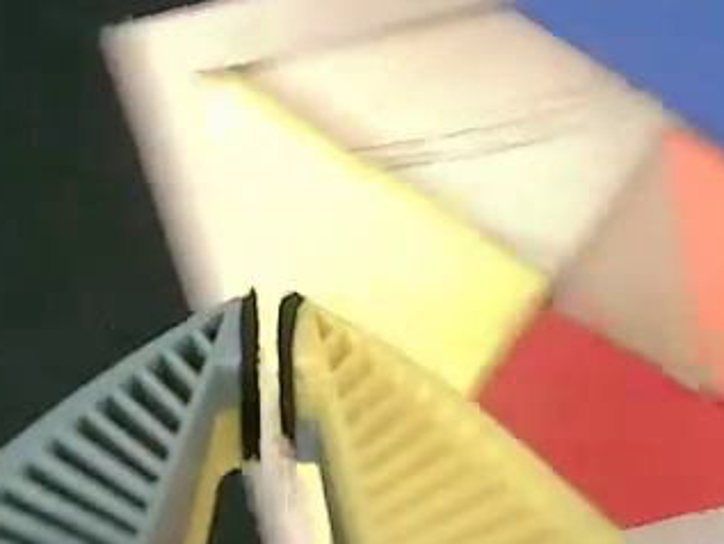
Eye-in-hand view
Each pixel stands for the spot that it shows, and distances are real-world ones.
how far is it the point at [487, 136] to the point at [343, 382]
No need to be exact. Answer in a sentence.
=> From the point at [487, 136] to the point at [343, 382] it is 8 cm.
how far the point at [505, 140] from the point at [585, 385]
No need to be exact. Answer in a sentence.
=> The point at [505, 140] and the point at [585, 385] are 5 cm apart.
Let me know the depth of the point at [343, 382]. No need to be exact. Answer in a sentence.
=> The z-distance from the camera to the point at [343, 382] is 12 cm.
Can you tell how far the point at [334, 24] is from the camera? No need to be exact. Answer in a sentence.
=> The distance between the camera and the point at [334, 24] comes out to 17 cm.
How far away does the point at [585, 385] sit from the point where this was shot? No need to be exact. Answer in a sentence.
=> From the viewpoint of this photo, the point at [585, 385] is 19 cm away.
